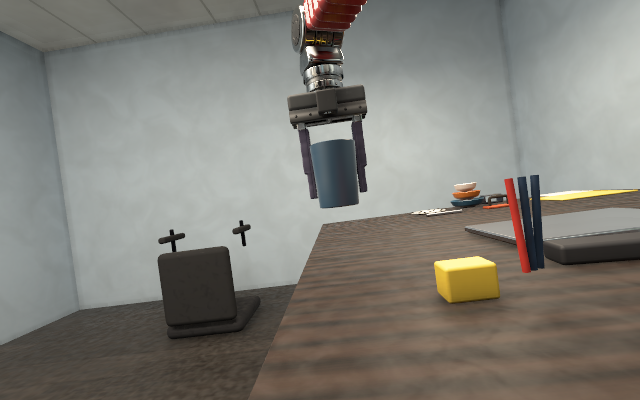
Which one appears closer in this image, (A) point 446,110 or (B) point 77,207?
(A) point 446,110

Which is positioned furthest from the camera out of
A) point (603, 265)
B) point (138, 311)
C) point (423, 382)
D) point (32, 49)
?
point (32, 49)

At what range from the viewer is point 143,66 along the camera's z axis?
11.048 ft

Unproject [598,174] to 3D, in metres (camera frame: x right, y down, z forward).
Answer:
(2.112, -0.193, 2.257)

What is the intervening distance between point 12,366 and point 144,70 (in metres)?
2.945

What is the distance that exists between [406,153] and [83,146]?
366.2cm

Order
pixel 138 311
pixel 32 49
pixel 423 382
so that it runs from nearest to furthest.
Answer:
pixel 423 382 → pixel 138 311 → pixel 32 49

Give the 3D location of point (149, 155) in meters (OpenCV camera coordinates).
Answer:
(-1.936, -0.505, 3.379)

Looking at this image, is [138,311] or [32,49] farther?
[32,49]

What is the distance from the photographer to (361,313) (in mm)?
416

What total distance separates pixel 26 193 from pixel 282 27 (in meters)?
3.169

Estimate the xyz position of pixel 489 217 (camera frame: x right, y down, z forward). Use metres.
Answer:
(0.675, 0.070, 1.185)

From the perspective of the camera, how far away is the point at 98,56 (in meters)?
3.392

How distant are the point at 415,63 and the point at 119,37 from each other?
3305mm

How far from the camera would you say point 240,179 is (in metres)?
3.331

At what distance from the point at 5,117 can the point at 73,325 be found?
84.52 inches

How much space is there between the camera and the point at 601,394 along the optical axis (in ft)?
0.707

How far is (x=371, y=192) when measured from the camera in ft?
10.694

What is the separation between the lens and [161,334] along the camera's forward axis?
2.385 meters

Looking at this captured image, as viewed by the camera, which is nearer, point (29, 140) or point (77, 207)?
point (29, 140)

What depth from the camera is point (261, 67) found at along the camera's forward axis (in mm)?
3300

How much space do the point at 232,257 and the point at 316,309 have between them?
3093 mm

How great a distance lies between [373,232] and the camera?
1.202m
